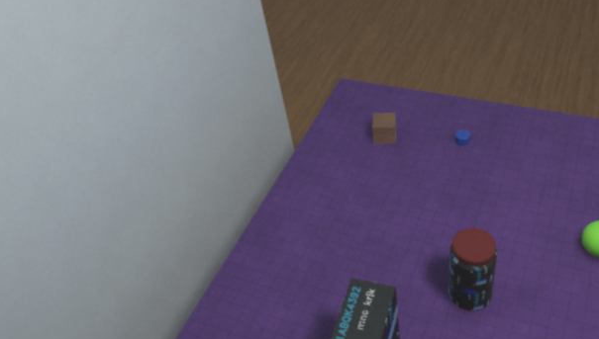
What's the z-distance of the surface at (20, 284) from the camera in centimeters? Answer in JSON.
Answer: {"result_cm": 93.5}
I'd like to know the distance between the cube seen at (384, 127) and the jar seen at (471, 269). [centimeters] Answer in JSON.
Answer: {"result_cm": 44.0}
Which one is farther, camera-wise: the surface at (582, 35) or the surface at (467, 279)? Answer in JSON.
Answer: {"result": "surface at (582, 35)"}
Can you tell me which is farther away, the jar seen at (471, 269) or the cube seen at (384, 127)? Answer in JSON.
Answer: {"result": "cube"}
